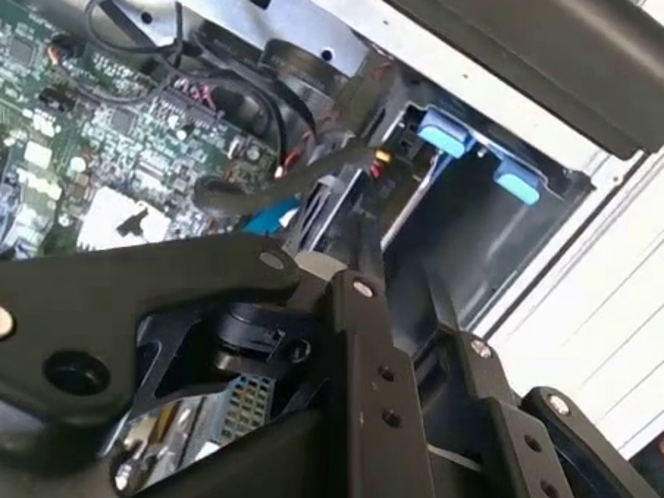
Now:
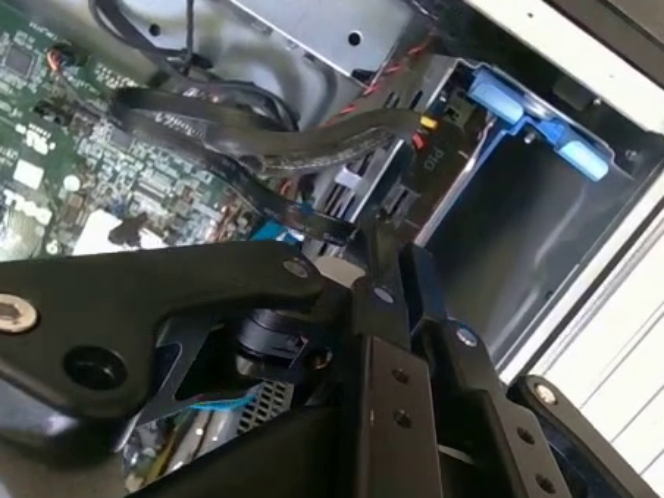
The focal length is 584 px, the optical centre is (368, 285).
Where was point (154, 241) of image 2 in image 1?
[156, 217]
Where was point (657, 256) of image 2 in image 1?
[623, 225]
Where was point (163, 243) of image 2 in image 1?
[164, 218]
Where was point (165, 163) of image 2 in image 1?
[162, 145]
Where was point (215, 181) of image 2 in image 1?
[209, 160]
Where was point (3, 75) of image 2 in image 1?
[8, 64]
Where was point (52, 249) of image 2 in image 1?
[63, 221]
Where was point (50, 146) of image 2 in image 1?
[56, 129]
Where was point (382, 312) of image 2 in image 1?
moved
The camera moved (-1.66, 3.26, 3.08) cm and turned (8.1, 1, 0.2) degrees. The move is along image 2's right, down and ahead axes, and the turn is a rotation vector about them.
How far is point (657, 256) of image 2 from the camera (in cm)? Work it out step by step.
In image 1: (623, 225)
Lens distortion: small
With the camera's turn undone = (623, 225) rotated by (-8.1, -1, -0.2) degrees = (610, 307)
Disparity in y = 307 - 256 = 51 px
Pixels from centre = 307 - 285 = 22 px
Depth = (focal length * move down - pixels from centre * move ahead) / disparity = (584 * 3.26 - 22 * 3.08) / 51 = (1903.84 - 67.76) / 51 = 1836.08 / 51 = 36.0 cm
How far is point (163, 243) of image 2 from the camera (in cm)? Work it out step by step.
In image 1: (164, 218)
Lens distortion: small
With the camera's turn undone = (164, 218) rotated by (-8.1, -1, -0.2) degrees = (154, 301)
Disparity in y = 301 - 243 = 58 px
Pixels from centre = 301 - 285 = 16 px
Depth = (focal length * move down - pixels from centre * move ahead) / disparity = (584 * 3.26 - 16 * 3.08) / 58 = (1903.84 - 49.28) / 58 = 1854.56 / 58 = 32.0 cm
